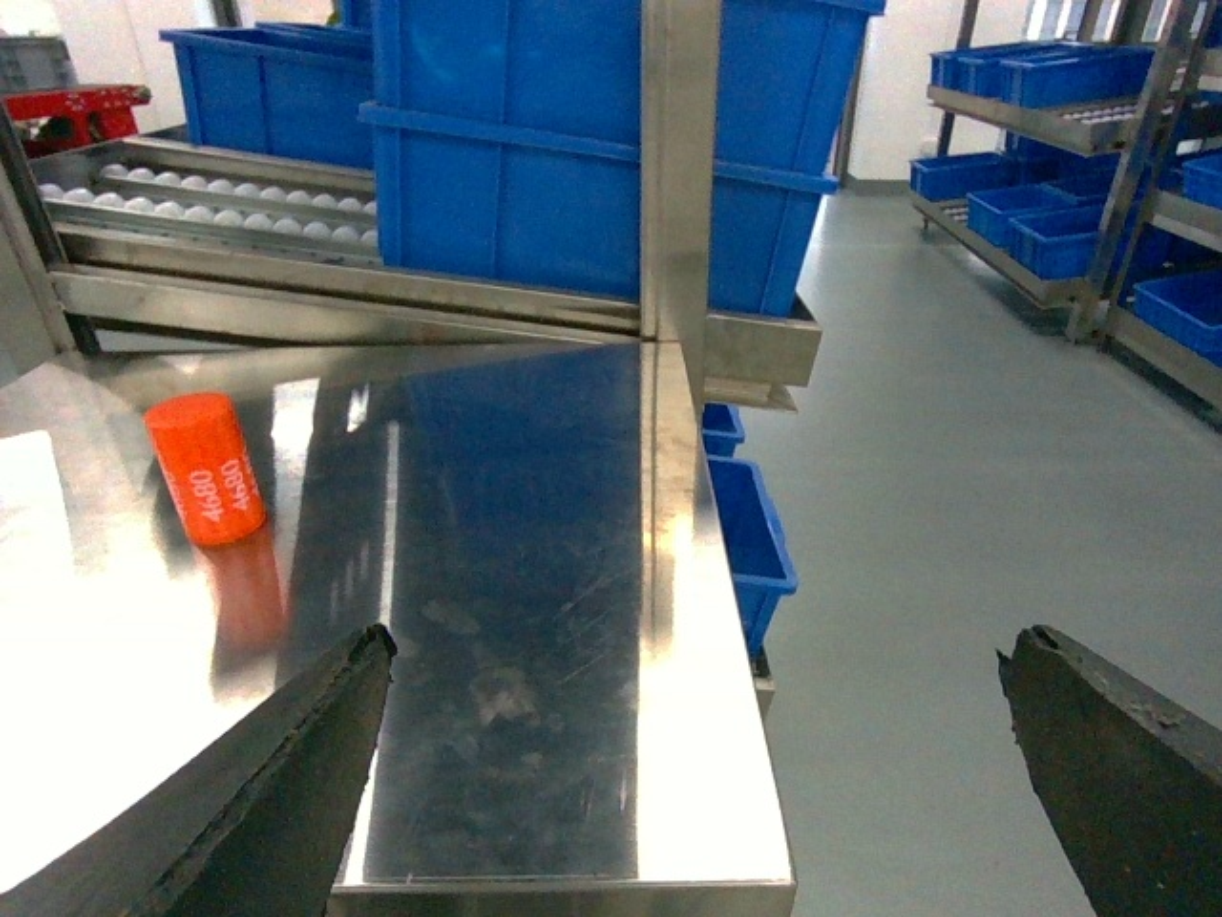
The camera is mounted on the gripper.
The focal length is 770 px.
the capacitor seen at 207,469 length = 4 in
